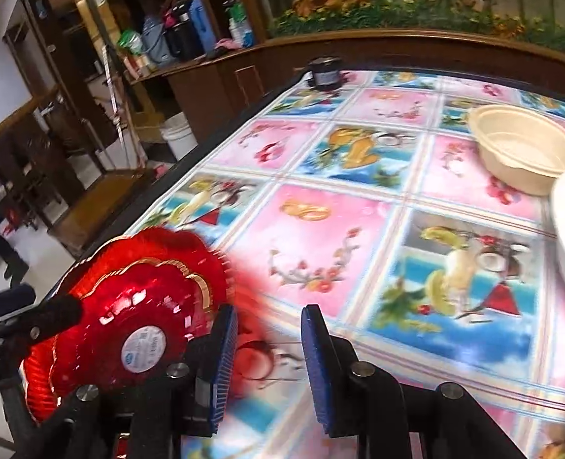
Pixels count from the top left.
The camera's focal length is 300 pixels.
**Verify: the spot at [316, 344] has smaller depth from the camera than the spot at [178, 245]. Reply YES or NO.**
YES.

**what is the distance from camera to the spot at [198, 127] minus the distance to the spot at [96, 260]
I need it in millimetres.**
1460 mm, approximately.

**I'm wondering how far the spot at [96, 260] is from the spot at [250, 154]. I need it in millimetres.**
Just about 245 mm.

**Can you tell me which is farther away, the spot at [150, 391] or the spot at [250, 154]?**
The spot at [250, 154], by depth.

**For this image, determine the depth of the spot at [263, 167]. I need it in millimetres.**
It's 373 mm away.

